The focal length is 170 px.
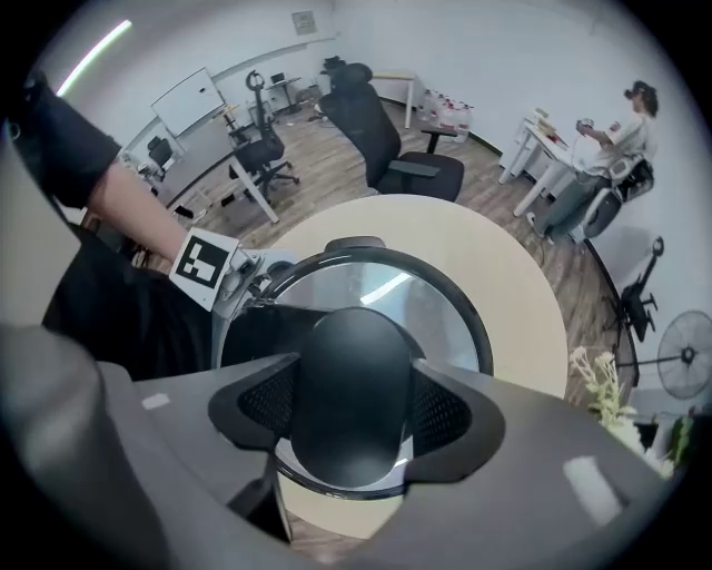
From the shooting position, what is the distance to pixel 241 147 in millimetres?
1058

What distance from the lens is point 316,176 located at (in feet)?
5.554

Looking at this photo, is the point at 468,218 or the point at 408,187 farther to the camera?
the point at 408,187

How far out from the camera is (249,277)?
216 mm

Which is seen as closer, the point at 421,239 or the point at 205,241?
the point at 205,241

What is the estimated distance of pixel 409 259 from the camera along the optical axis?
186mm

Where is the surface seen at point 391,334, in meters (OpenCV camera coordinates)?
(0.022, 0.034, 0.096)

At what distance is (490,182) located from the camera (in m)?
1.463

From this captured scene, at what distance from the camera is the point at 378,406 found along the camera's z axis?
9.0cm

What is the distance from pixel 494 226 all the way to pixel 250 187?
146.1 cm

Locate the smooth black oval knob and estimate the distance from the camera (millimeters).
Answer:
(349, 379), 94 millimeters

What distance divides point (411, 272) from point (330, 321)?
12.0 cm

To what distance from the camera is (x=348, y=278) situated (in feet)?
0.629

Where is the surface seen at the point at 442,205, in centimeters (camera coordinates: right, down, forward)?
(28.2, -23.3, 47.6)

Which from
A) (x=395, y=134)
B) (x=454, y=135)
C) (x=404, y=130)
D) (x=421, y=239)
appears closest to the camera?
(x=421, y=239)

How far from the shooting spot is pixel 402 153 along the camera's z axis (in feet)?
5.750

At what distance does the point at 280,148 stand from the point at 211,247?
1670mm

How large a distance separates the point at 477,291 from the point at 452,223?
21.5 cm

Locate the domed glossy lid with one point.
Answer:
(446,317)
